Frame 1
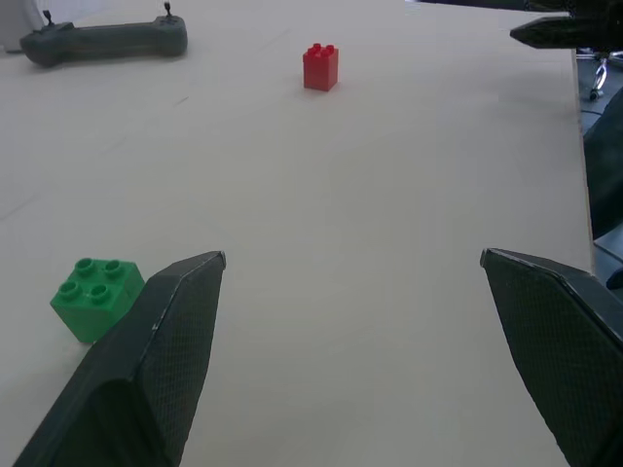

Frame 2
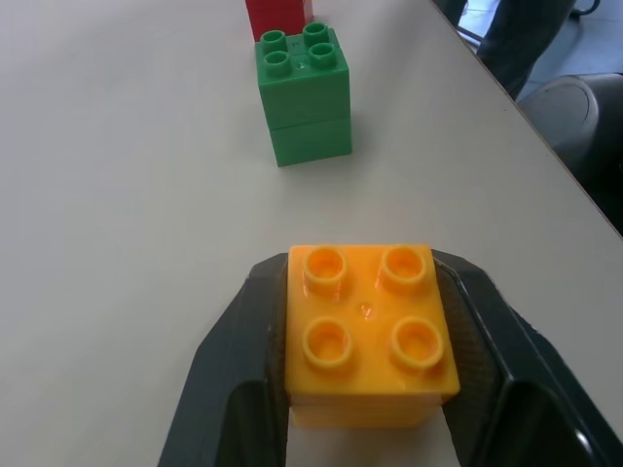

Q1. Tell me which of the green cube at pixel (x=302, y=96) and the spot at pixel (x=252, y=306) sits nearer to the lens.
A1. The spot at pixel (x=252, y=306)

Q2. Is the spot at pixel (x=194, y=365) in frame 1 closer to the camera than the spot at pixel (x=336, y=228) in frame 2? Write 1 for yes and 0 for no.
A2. 1

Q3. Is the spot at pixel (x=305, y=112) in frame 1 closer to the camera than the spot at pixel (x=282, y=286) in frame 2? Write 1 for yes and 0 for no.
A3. 0

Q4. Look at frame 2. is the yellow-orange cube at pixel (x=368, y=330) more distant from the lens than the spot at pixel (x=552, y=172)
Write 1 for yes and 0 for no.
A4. 0

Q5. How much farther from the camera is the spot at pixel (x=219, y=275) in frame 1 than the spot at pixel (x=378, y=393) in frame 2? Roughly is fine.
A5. 3 centimeters

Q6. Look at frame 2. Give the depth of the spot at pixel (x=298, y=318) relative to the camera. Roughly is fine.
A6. Around 8 centimeters

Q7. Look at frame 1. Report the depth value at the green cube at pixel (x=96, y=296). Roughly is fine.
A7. Around 18 centimeters

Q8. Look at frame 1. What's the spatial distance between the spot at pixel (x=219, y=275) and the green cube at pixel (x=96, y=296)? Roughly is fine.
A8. Around 11 centimeters

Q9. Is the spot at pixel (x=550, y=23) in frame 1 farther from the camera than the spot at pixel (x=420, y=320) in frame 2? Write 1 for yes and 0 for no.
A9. 1

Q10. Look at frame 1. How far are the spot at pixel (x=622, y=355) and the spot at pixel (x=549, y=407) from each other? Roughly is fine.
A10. Around 2 centimeters

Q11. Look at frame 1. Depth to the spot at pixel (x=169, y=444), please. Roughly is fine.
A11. Around 6 centimeters

